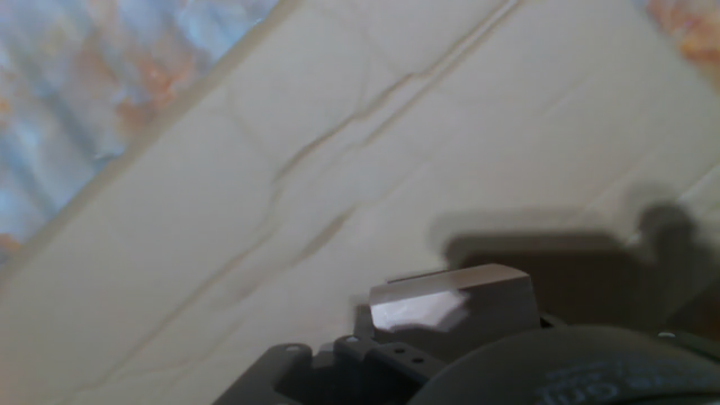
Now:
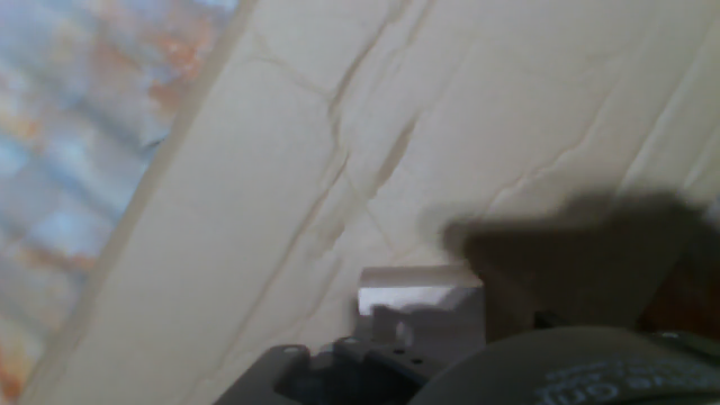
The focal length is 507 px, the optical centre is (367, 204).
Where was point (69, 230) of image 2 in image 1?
[5, 209]
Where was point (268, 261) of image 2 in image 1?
[175, 298]
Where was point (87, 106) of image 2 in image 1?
[57, 102]
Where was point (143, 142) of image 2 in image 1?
[98, 151]
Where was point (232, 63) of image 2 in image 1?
[200, 107]
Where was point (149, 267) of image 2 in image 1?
[64, 268]
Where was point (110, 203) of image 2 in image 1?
[49, 196]
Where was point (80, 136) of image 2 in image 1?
[42, 127]
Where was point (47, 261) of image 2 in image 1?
out of view
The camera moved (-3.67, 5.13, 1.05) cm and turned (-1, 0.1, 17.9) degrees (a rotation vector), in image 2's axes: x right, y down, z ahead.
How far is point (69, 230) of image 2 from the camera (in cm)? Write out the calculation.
In image 1: (5, 209)
Lens distortion: small
Without the rotation = (5, 209) rotated by (1, -0.1, -17.9) degrees = (22, 311)
Disparity in y = 311 − 230 = 81 px
Pixels from centre = 311 − 204 = 107 px
Depth = (focal length × move down − pixels from centre × move ahead) / disparity = (507 × 5.13 − 107 × 1.05) / 81 = (2600.91 − 112.35) / 81 = 2488.56 / 81 = 30.7 cm
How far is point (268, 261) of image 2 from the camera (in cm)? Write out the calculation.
In image 1: (175, 298)
Lens distortion: small
Without the rotation = (175, 298) rotated by (1, -0.1, -17.9) degrees = (211, 343)
Disparity in y = 343 − 261 = 82 px
Pixels from centre = 343 − 204 = 139 px
Depth = (focal length × move down − pixels from centre × move ahead) / disparity = (507 × 5.13 − 139 × 1.05) / 82 = (2600.91 − 145.95) / 82 = 2454.96 / 82 = 29.9 cm
